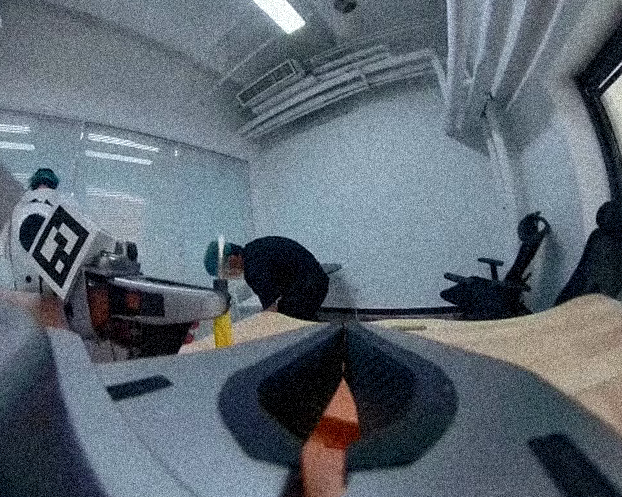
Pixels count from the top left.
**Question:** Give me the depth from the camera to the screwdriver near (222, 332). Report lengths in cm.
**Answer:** 19

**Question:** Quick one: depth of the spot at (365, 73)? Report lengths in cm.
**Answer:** 151

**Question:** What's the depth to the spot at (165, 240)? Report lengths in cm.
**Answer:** 190

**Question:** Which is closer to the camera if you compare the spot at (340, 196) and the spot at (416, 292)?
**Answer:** spot at (416, 292)

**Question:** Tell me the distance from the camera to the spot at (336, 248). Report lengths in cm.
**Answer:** 236

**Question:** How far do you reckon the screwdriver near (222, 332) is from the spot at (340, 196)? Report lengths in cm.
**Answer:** 222

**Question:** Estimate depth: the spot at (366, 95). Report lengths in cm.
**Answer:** 193

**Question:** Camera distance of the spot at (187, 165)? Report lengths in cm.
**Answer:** 207

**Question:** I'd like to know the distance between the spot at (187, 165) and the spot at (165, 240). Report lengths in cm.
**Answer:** 90

